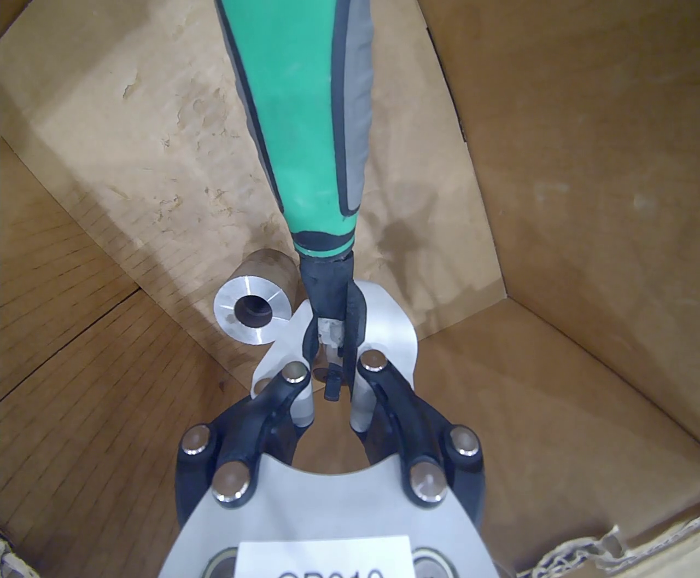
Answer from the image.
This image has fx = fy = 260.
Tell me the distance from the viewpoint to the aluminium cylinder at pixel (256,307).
I'd say 15.8 centimetres.
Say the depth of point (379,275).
About 19.0 centimetres.
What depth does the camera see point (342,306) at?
Around 10.6 centimetres.
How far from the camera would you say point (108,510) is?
The camera is 10.7 centimetres from point (108,510).
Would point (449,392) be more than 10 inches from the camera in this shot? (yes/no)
No.
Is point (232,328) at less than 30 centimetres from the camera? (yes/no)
Yes.
